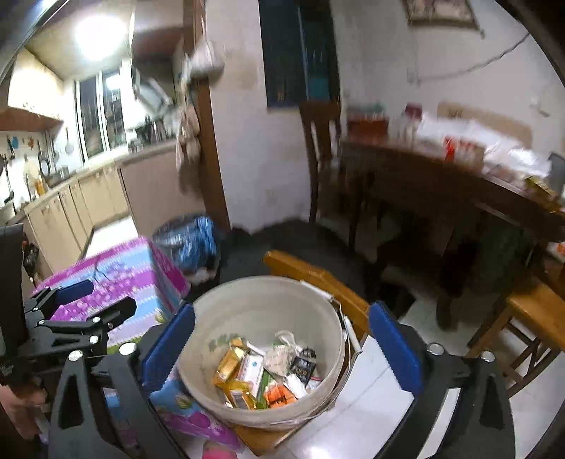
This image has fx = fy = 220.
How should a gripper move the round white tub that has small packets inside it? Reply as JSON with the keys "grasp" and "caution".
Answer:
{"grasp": "hold it firmly by the rim", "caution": "keep it level so the packets do not spill out"}
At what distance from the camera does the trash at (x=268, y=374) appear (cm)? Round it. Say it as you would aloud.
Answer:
Thirty-eight centimetres.
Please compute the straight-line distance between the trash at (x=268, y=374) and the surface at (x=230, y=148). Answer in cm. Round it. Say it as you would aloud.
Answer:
One hundred ten centimetres.
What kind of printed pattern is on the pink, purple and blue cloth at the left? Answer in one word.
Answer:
Floral
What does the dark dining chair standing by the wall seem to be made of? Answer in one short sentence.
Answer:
It seems to be made of wood.
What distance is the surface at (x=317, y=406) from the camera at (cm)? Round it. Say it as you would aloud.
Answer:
Twenty-one centimetres.
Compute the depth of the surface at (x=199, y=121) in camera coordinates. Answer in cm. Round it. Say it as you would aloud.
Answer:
Ninety-seven centimetres.
